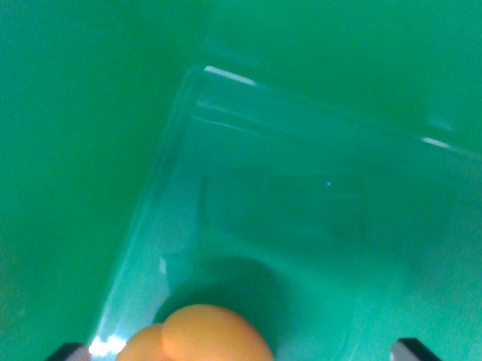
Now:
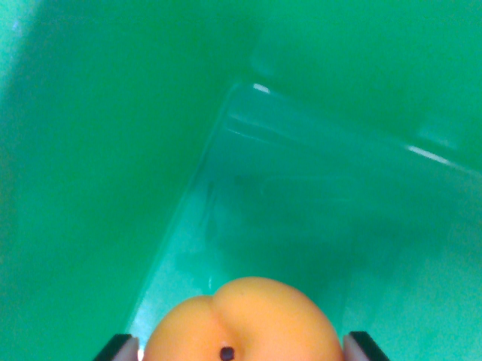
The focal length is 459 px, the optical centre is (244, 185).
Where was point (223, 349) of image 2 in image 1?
out of view
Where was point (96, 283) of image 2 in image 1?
[39, 293]
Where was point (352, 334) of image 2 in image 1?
on the gripper
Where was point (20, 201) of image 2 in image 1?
out of view
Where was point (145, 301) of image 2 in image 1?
[109, 308]
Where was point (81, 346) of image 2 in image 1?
out of view
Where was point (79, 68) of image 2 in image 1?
out of view
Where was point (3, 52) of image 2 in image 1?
out of view
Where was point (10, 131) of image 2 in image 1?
out of view
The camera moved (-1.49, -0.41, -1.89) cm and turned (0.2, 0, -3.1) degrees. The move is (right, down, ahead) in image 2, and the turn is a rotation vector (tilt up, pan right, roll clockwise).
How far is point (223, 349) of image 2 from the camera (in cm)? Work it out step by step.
Same point in image 1: out of view, so can't triangulate
Depth by eye ≈ 13.2 cm
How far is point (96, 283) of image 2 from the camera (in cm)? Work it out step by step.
Same point in image 1: (39, 293)
Lens distortion: small
Corrected for the turn = (39, 293) rotated by (-0.2, 0, 3.1) degrees = (33, 283)
Disparity in x = 33 - 96 = -63 px
Pixels from centre = 33 - 244 = -211 px
Depth = (focal length * move right - pixels from centre * move ahead) / disparity = (459 * (-1.49) - (-211) * (-1.89)) / (-63) = (-683.91 - 398.79) / (-63) = -1082.7 / (-63) = 17.2 cm
